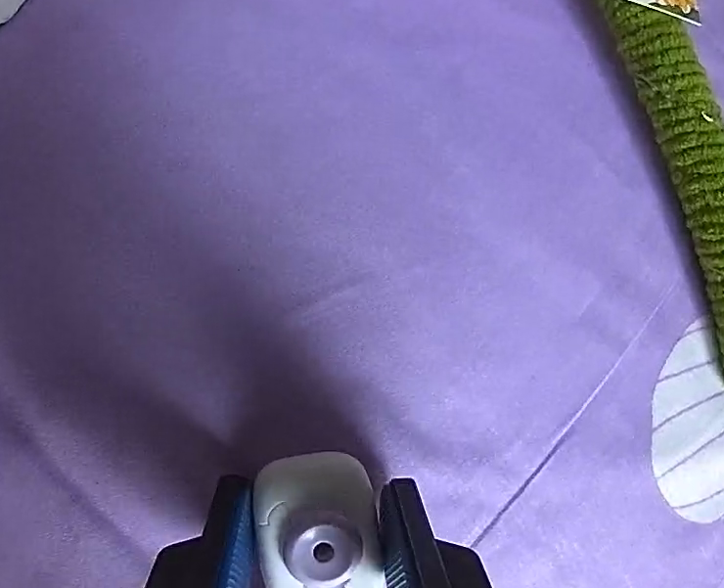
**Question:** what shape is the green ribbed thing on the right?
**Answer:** it's long and tube-like, with a slight curve.

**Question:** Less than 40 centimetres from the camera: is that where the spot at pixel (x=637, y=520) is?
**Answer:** Yes

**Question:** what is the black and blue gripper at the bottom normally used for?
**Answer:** gripping and picking things up

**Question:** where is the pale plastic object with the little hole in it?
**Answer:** it's between the two gripper fingers, above the purple fabric.

